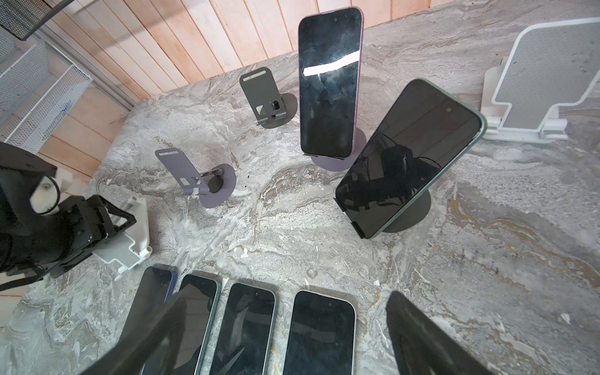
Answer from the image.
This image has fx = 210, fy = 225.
Q1. Please tell me the depth of point x=179, y=168 as seen from the camera. No need to be exact. Say it as you would aloud.
A1. three hundred twenty-one millimetres

Q2. Please tell me the depth of point x=277, y=344 as seen from the camera. No need to be exact. Say it as you would aloud.
A2. two hundred forty-three millimetres

Q3. Please tell me the depth of point x=258, y=250 as seen from the camera. No need to be exact. Say it as you would aloud.
A3. three hundred four millimetres

Q4. Please tell me the depth of point x=275, y=202 as seen from the camera. No need to be exact. Say it as you would aloud.
A4. three hundred twenty-nine millimetres

Q5. Please tell me the depth of point x=222, y=41 as seen from the camera. No need to be exact. Say it as you would aloud.
A5. five hundred twenty-four millimetres

